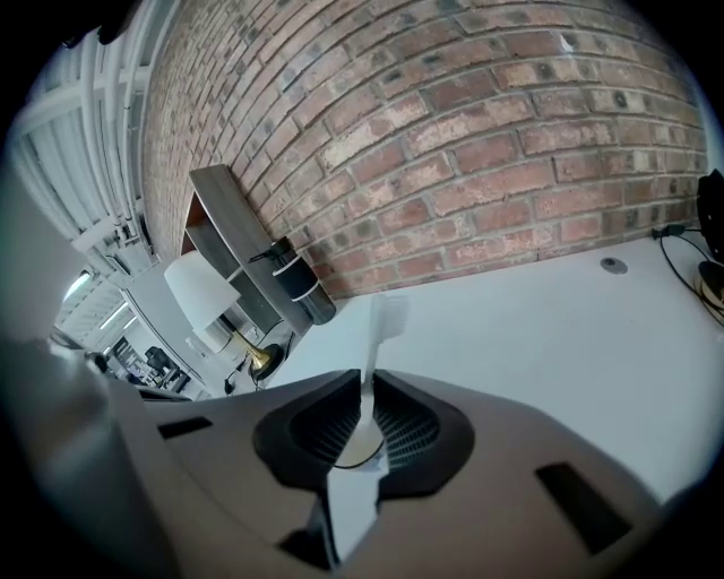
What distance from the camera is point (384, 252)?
39.4 centimetres

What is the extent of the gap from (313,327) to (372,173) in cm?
41.5

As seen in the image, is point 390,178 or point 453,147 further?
point 390,178

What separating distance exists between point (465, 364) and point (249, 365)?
2.076ft

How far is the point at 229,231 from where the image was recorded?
0.38 metres

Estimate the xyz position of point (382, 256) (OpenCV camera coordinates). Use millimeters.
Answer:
(38, -74, 401)

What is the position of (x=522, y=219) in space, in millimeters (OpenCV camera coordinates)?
(286, -124, 240)

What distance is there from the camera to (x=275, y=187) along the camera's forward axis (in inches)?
15.11

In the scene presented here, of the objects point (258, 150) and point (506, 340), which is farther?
point (258, 150)

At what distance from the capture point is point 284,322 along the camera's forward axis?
634mm

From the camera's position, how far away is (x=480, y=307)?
0.894 feet

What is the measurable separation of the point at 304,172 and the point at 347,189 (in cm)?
11.6

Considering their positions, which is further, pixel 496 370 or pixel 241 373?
pixel 241 373

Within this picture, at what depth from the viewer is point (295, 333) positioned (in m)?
0.52

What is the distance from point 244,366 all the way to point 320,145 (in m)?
0.70

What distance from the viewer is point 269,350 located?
1.528 feet

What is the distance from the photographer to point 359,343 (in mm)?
349

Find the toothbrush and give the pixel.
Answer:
(385, 317)
